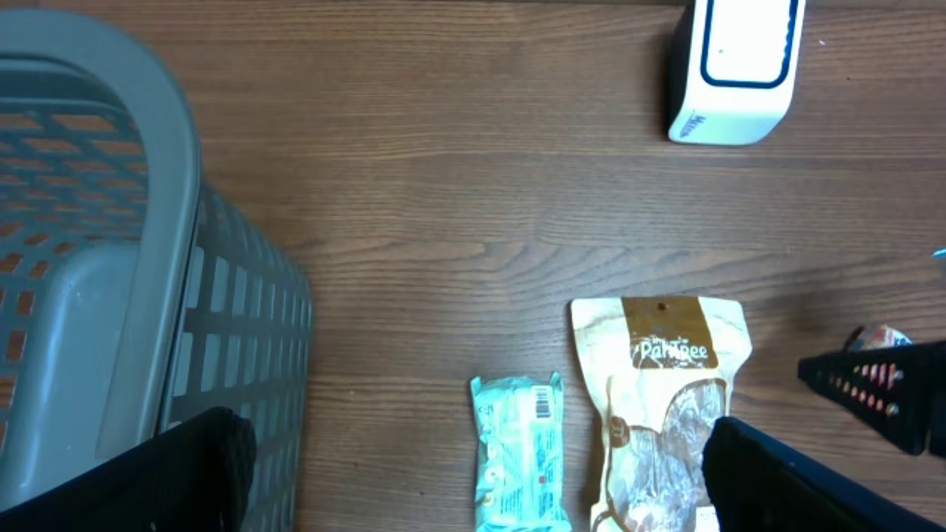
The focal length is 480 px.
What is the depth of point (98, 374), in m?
0.380
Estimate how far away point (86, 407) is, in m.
0.374
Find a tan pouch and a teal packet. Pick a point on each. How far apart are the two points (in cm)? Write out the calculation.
Tan pouch: at (665, 346), depth ~ 39.0 cm
Teal packet: at (518, 404), depth ~ 39.5 cm
Offset in the image plane ~ 12.9 cm
Depth offset = 39.5 - 39.0 = 0.5 cm
Straight-line distance = sqrt(offset in the image plane**2 + depth offset**2) = sqrt(12.9**2 + 0.5**2) = 12.9 cm
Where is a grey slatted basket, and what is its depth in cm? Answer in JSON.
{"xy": [155, 303], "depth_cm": 13.1}
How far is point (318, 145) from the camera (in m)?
0.460
